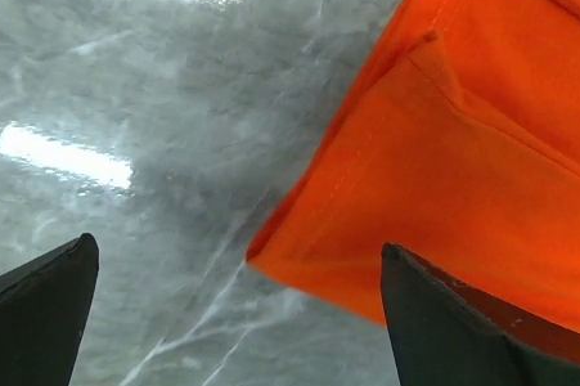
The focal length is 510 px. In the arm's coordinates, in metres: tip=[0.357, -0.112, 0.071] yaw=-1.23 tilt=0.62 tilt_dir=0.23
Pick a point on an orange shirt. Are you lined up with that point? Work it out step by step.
Orange shirt: at (497, 143)
Spot straight below the gripper: (232, 197)
Gap right in the picture ≈ 0.094 m
Gap up in the picture ≈ 0.027 m
Picture right, in the arm's axes = (cos(yaw), sin(yaw)) = (cos(-1.23), sin(-1.23)) = (0.334, -0.942)
Picture up, in the arm's axes = (-sin(yaw), cos(yaw)) = (0.942, 0.334)
Move = gap right × picture right + gap up × picture up = 0.094 × (0.334, -0.942) + 0.027 × (0.942, 0.334) = (0.057, -0.080) m
New position = tip + move = (0.357, -0.112) + (0.057, -0.080) = (0.414, -0.192) m
Distance to move = √(0.057² + (-0.080)²) = 0.098 m
Lined up (within 0.02 m)? 0.098 ≥ 0.02, so no
